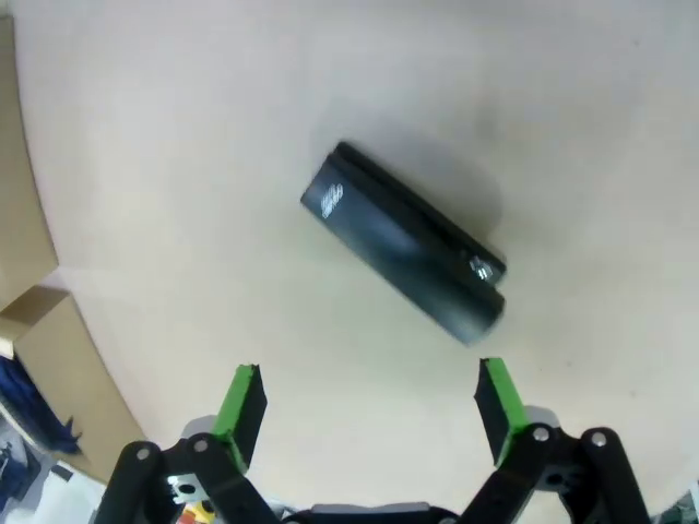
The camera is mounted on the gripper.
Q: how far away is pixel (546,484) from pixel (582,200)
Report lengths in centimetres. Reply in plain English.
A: The Euclidean distance from pixel (582,200) to pixel (546,484) measures 16.4 centimetres.
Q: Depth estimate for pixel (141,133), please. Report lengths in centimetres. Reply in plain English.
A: Looking through the camera, pixel (141,133) is about 22.7 centimetres away.
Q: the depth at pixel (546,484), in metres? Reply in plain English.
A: Pixel (546,484) appears at a camera distance of 0.089 metres.
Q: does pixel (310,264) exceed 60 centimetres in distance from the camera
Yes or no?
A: no
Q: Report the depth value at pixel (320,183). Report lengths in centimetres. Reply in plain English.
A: In camera coordinates, pixel (320,183) has a depth of 18.4 centimetres.
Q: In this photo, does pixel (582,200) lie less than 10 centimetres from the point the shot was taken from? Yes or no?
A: no
